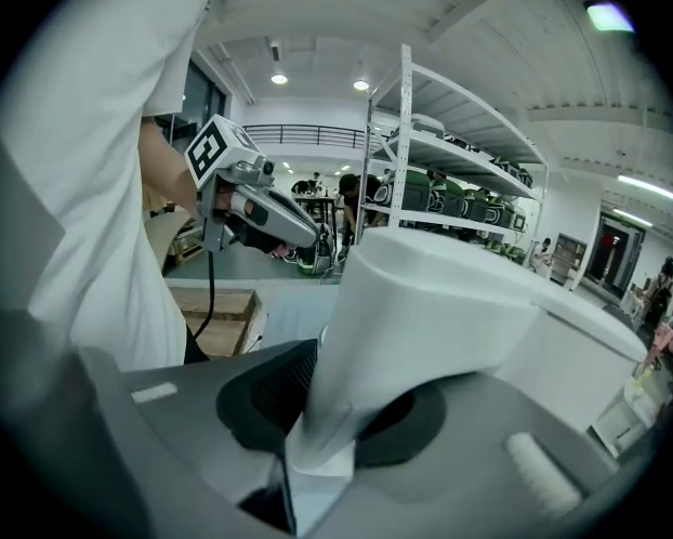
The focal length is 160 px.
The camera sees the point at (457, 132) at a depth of 106.6 centimetres.
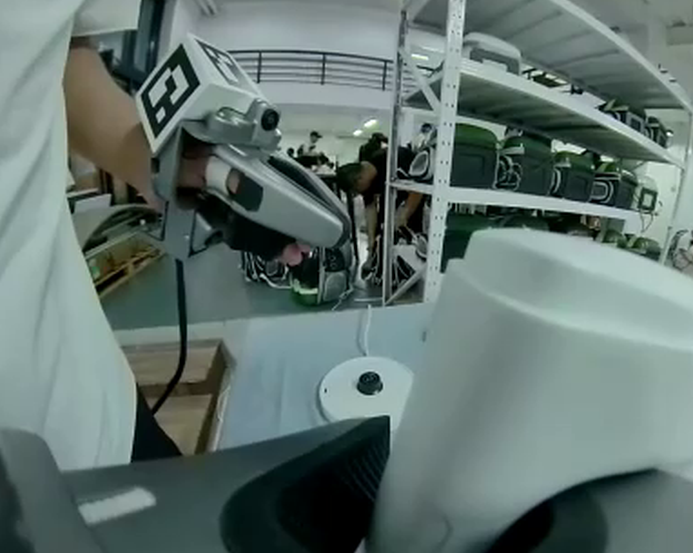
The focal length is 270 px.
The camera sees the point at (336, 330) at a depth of 56.3 centimetres.
